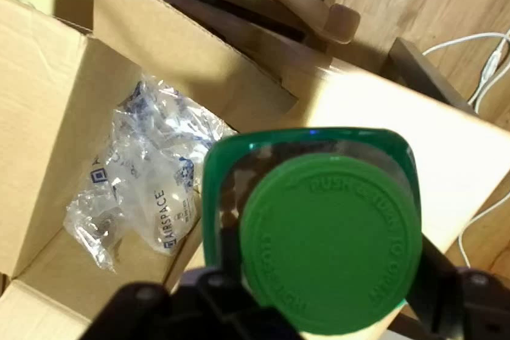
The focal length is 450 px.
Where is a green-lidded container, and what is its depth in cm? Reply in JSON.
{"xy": [311, 206], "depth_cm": 13.7}
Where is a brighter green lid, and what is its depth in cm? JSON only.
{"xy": [330, 225], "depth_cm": 13.8}
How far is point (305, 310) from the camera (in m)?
0.142
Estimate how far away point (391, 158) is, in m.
0.161
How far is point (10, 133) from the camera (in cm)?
42.0
